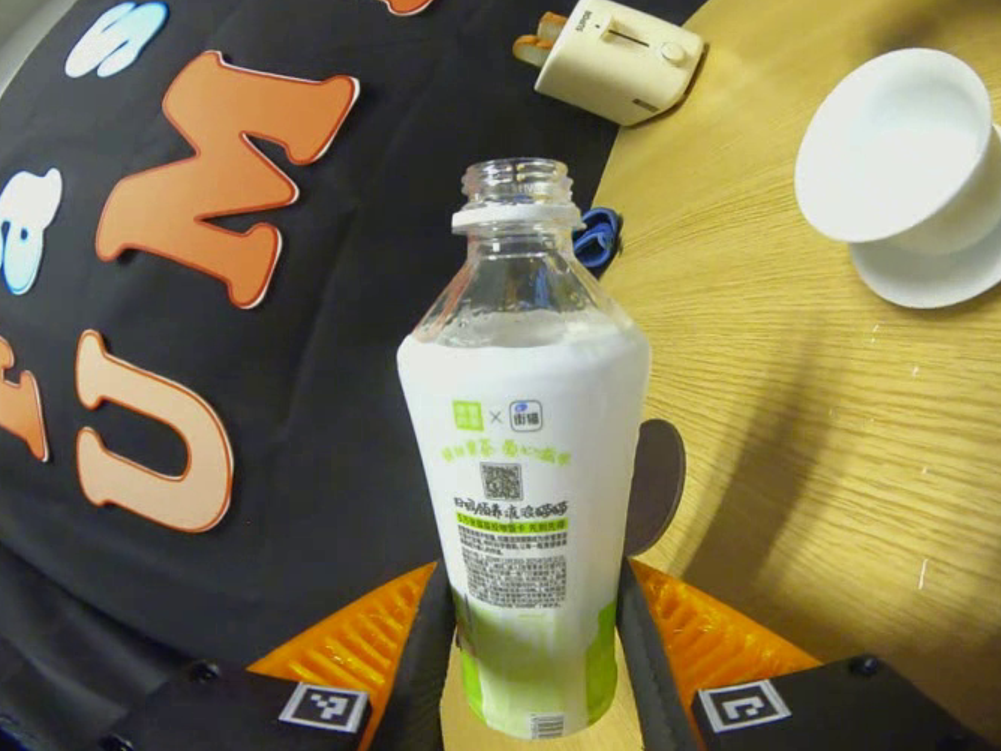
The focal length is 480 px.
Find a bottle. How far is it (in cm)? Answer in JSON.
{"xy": [525, 348], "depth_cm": 8.8}
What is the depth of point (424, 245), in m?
0.583
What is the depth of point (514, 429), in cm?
9.0
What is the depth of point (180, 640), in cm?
58.0
